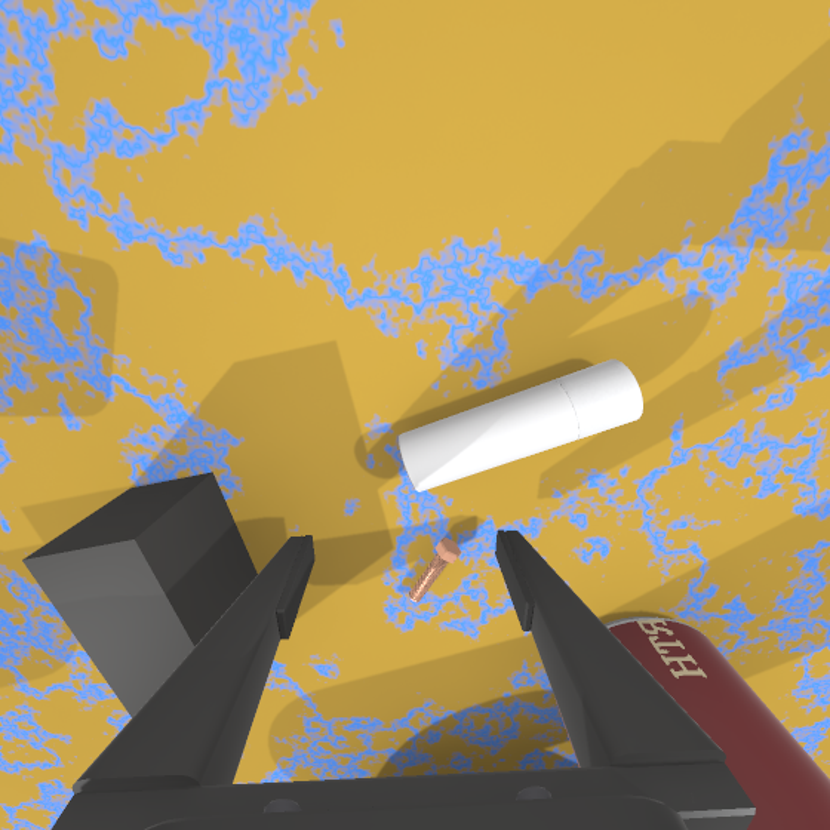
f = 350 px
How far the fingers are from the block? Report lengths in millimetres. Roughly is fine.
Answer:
About 69 millimetres straight-line.
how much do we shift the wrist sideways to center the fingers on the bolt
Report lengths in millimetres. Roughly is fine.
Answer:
My estimate is 10 millimetres right.
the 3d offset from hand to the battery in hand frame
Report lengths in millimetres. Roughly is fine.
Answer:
Estimate: 31 millimetres right, 43 millimetres up and 6 millimetres back.
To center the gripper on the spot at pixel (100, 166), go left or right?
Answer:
Left, I think.
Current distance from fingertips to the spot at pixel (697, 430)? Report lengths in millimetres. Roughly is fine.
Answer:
roughly 101 millimetres
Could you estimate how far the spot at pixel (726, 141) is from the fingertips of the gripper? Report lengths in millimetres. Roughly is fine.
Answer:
139 millimetres from the fingertips.
